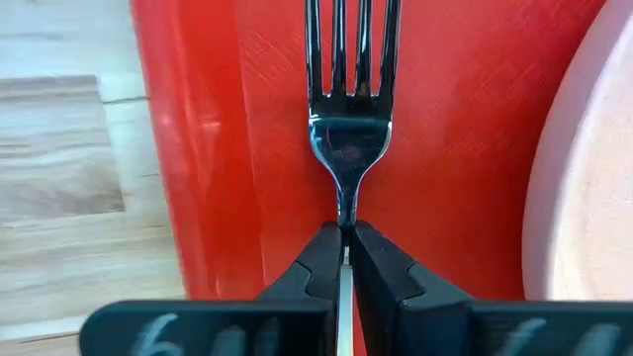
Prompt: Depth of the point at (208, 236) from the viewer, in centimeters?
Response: The point at (208, 236) sits about 9.7 centimeters away.

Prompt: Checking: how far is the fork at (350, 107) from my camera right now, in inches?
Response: That's 3.7 inches.

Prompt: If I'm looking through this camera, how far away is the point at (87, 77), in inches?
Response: It's about 3.8 inches away.

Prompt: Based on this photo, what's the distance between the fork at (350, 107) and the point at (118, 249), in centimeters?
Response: Around 9.5 centimeters, point to point.

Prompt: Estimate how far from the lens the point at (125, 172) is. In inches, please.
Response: Close to 4.2 inches.

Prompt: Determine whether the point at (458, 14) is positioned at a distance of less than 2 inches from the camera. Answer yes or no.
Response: no

